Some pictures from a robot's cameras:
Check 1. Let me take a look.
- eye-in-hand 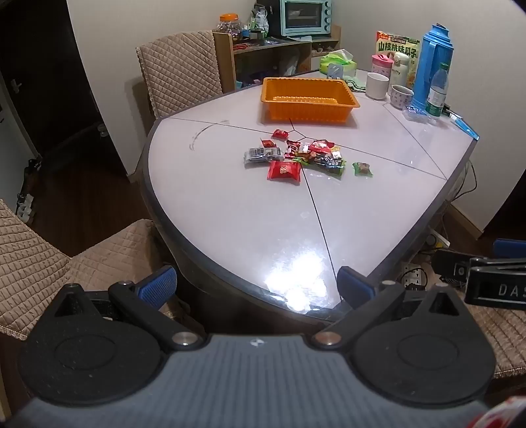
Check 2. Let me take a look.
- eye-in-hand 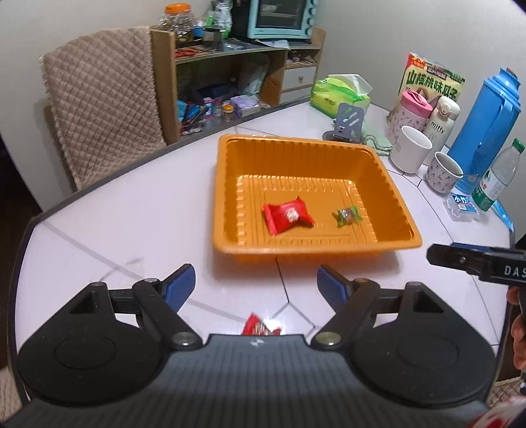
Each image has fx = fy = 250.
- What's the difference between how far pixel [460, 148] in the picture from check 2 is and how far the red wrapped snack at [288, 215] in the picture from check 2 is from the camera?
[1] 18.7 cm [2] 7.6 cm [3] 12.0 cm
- [3]
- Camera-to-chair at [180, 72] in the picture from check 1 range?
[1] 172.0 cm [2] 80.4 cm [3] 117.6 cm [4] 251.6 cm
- [3]
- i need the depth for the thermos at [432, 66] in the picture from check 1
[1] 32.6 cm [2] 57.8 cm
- [2]
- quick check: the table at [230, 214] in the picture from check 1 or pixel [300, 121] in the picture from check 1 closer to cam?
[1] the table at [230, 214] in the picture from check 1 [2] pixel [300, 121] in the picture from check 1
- [1]
